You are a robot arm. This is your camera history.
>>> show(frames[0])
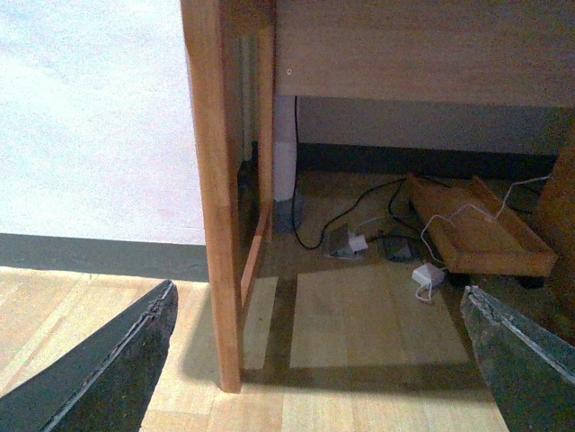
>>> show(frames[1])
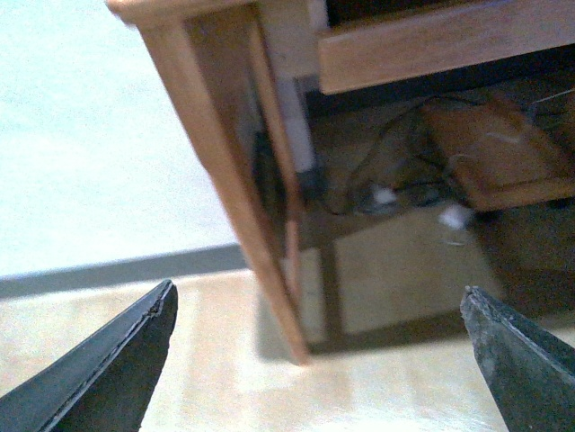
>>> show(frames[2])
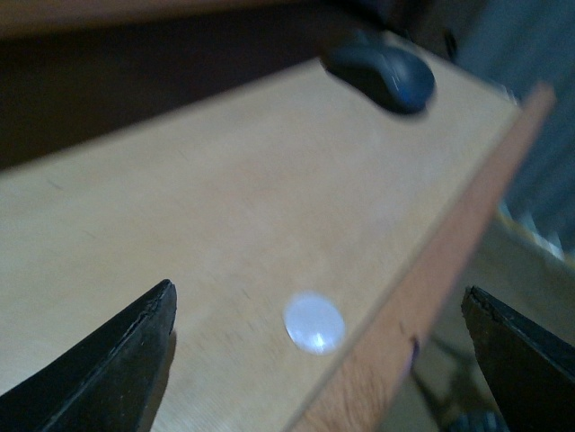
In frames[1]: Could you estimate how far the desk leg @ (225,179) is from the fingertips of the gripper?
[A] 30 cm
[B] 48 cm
[A] 30 cm
